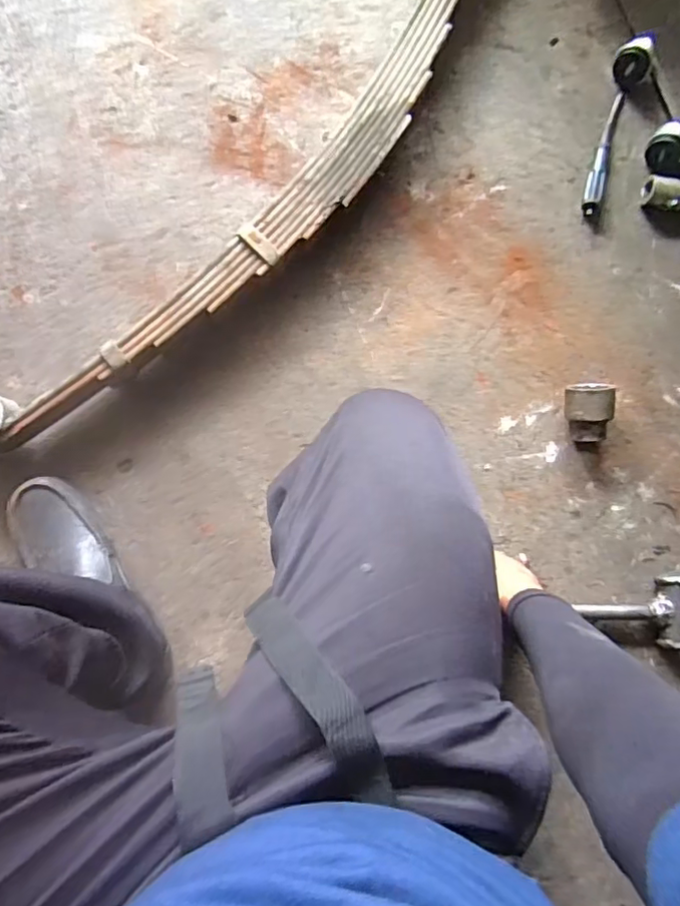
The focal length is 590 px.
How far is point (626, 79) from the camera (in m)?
0.83
